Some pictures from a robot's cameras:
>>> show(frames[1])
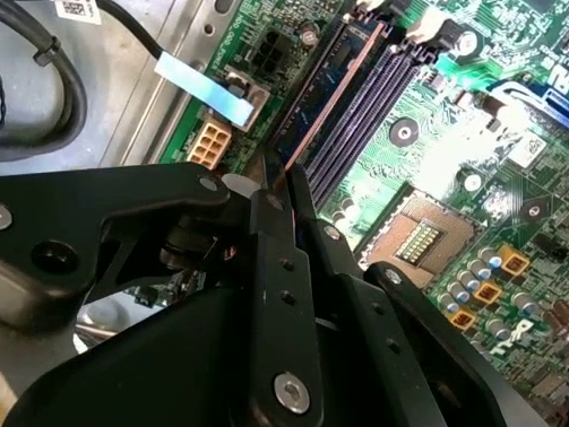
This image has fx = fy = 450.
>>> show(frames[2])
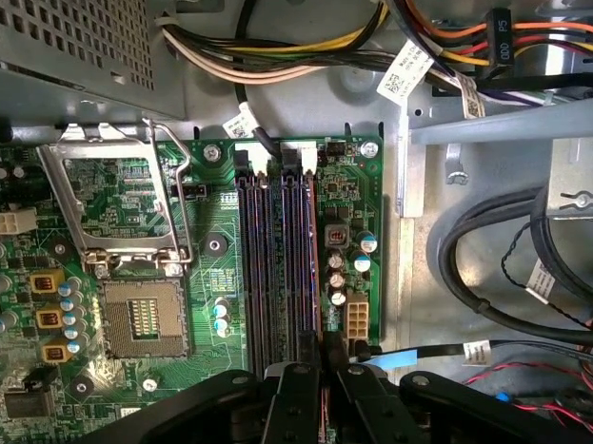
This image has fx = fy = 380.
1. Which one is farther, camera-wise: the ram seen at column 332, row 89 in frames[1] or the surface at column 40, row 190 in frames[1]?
The ram seen at column 332, row 89 in frames[1]
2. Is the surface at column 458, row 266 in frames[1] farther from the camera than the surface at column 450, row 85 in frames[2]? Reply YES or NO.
YES
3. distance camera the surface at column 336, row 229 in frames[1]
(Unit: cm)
13.4 cm
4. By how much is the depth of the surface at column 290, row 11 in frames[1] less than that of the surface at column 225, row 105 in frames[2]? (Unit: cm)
2.4 cm
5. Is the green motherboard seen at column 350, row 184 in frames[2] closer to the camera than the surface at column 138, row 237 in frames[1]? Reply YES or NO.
NO
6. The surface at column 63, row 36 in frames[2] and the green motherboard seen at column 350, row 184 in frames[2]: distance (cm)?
12.4 cm
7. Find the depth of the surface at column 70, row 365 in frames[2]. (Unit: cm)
19.2 cm
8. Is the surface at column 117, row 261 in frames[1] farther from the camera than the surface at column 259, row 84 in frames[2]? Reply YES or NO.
NO
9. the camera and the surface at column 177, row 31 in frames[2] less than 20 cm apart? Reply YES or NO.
YES
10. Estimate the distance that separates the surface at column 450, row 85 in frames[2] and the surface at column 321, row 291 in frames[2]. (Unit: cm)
10.9 cm
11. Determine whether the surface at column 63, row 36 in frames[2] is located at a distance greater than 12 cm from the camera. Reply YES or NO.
NO
